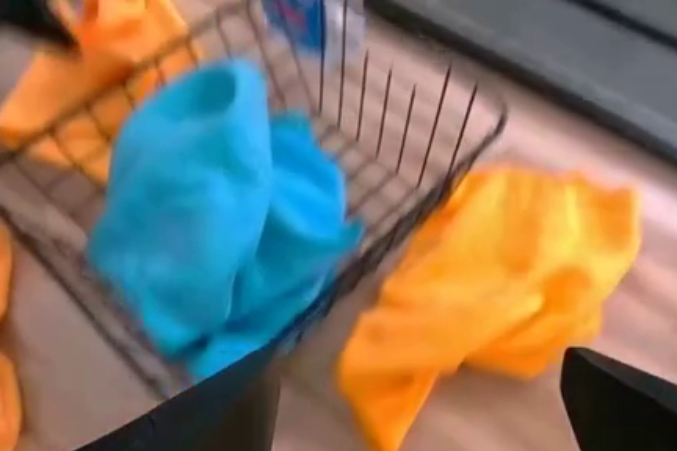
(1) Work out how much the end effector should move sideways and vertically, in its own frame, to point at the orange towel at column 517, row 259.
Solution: 10.2 cm to the right; 7.3 cm down
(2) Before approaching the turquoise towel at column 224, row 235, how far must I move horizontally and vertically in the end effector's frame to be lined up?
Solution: 11.0 cm to the left; 3.0 cm down
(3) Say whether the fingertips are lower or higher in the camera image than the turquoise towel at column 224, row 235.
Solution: lower
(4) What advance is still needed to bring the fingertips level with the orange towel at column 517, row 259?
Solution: 30.3 cm
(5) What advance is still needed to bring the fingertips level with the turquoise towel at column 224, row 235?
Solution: 21.7 cm
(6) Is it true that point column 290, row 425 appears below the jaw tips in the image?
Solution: yes
